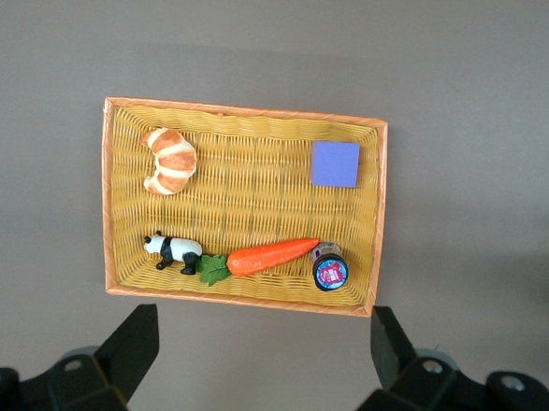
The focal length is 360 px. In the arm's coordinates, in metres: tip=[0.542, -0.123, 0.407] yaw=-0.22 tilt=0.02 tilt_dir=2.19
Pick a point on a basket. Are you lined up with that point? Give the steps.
Basket: at (250, 195)
Spot straight below the gripper: (284, 210)
Error right in the picture ~ -0.054 m
Error up in the picture ~ 0.025 m
Picture right, in the arm's axes = (cos(yaw), sin(yaw)) = (cos(-0.22), sin(-0.22)) = (0.976, -0.218)
Picture up, in the arm's axes = (-sin(yaw), cos(yaw)) = (0.218, 0.976)
Move = error right * picture right + error up * picture up = -0.054 * (0.976, -0.218) + 0.025 * (0.218, 0.976) = (-0.047, 0.036) m
Target = tip + move = (0.542, -0.123) + (-0.047, 0.036) = (0.495, -0.087) m
Length of the move = sqrt((-0.047)**2 + 0.036**2) = 0.059 m
Lined up (within 0.02 m)? 0.059 >= 0.02, so no
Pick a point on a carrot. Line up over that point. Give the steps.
Carrot: at (248, 261)
Spot straight below the gripper: (284, 210)
Error right in the picture ~ -0.056 m
Error up in the picture ~ -0.071 m
Picture right, in the arm's axes = (cos(yaw), sin(yaw)) = (cos(-0.22), sin(-0.22)) = (0.976, -0.218)
Picture up, in the arm's axes = (-sin(yaw), cos(yaw)) = (0.218, 0.976)
Move = error right * picture right + error up * picture up = -0.056 * (0.976, -0.218) + (-0.071) * (0.218, 0.976) = (-0.070, -0.057) m
Target = tip + move = (0.542, -0.123) + (-0.070, -0.057) = (0.472, -0.180) m
Length of the move = sqrt((-0.070)**2 + (-0.057)**2) = 0.090 m
Lined up before moving (within 0.02 m)? 0.090 >= 0.02, so no
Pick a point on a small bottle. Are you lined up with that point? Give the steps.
Small bottle: at (331, 271)
Spot straight below the gripper: (284, 210)
Error right in the picture ~ 0.063 m
Error up in the picture ~ -0.073 m
Picture right, in the arm's axes = (cos(yaw), sin(yaw)) = (cos(-0.22), sin(-0.22)) = (0.976, -0.218)
Picture up, in the arm's axes = (-sin(yaw), cos(yaw)) = (0.218, 0.976)
Move = error right * picture right + error up * picture up = 0.063 * (0.976, -0.218) + (-0.073) * (0.218, 0.976) = (0.046, -0.085) m
Target = tip + move = (0.542, -0.123) + (0.046, -0.085) = (0.588, -0.208) m
Length of the move = sqrt(0.046**2 + (-0.085)**2) = 0.097 m
Lined up (within 0.02 m)? 0.097 >= 0.02, so no
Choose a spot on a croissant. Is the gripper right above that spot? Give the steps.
Croissant: at (175, 154)
Spot straight below the gripper: (284, 210)
Error right in the picture ~ -0.153 m
Error up in the picture ~ 0.091 m
Picture right, in the arm's axes = (cos(yaw), sin(yaw)) = (cos(-0.22), sin(-0.22)) = (0.976, -0.218)
Picture up, in the arm's axes = (-sin(yaw), cos(yaw)) = (0.218, 0.976)
Move = error right * picture right + error up * picture up = -0.153 * (0.976, -0.218) + 0.091 * (0.218, 0.976) = (-0.129, 0.122) m
Target = tip + move = (0.542, -0.123) + (-0.129, 0.122) = (0.413, -0.001) m
Length of the move = sqrt((-0.129)**2 + 0.122**2) = 0.178 m
Lined up (within 0.02 m)? 0.178 >= 0.02, so no
